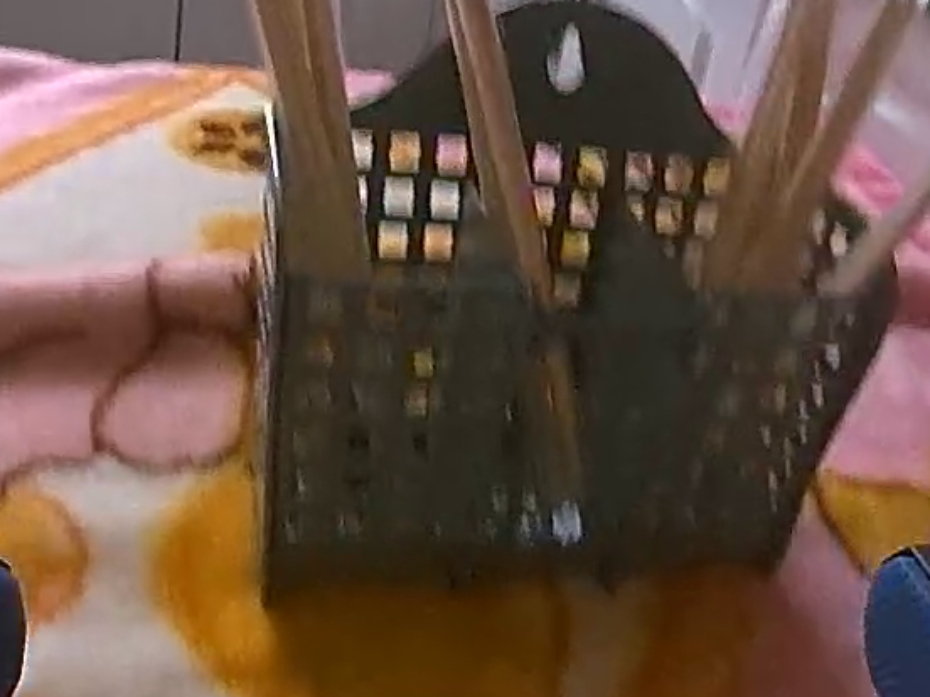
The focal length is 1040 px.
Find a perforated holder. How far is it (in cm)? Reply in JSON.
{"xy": [406, 426], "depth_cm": 27.3}
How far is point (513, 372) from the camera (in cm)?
26.8
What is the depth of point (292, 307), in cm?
24.6
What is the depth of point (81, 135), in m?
0.555
